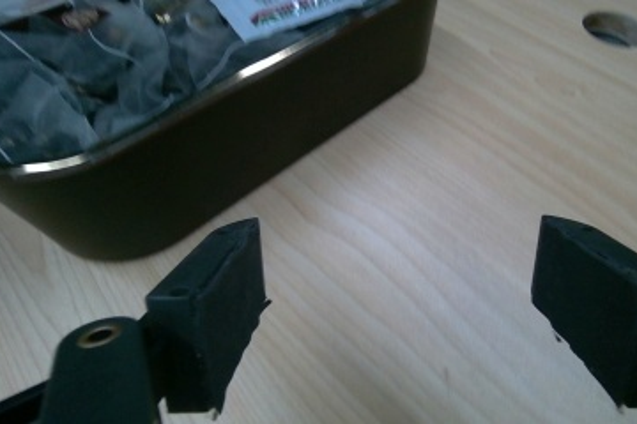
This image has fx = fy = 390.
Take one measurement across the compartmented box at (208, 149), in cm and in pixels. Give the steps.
Actual span ≈ 21.8 cm
Edges: (35, 226), (425, 53)
Span in pixels = sqrt((425 - 35)^2 + (226 - 53)^2) = 427 px
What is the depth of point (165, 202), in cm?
16.3
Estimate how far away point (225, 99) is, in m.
0.152
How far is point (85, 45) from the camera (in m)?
0.175
